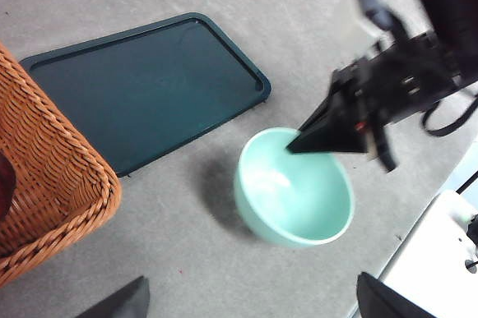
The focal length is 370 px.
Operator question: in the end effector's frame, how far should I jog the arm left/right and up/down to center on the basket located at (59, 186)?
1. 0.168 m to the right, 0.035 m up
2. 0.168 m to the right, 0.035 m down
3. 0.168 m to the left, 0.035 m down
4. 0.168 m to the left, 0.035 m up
3
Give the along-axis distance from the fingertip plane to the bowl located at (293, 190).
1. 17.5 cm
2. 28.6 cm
2
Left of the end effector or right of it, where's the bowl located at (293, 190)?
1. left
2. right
2
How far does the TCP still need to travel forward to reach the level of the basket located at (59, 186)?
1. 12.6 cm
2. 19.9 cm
2
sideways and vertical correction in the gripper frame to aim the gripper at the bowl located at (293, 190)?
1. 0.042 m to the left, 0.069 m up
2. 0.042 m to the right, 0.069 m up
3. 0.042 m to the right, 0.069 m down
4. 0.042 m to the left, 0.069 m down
3
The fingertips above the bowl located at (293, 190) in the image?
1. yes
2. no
2
